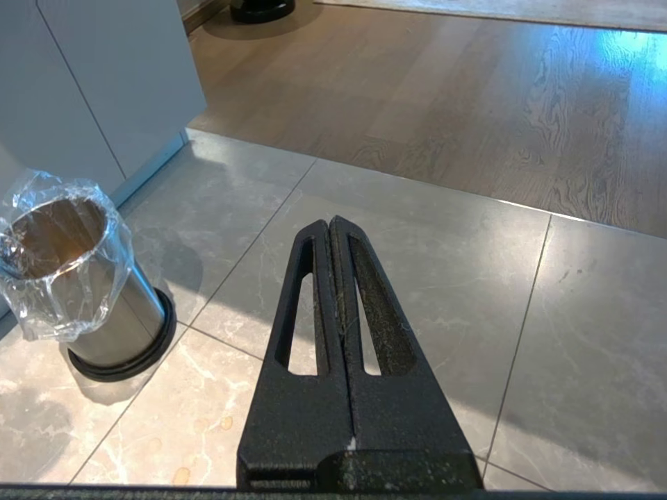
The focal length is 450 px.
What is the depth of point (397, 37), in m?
1.600
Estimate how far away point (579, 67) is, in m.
1.343
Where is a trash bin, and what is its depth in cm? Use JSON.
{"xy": [86, 303], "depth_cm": 68.1}
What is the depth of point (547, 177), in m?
1.063
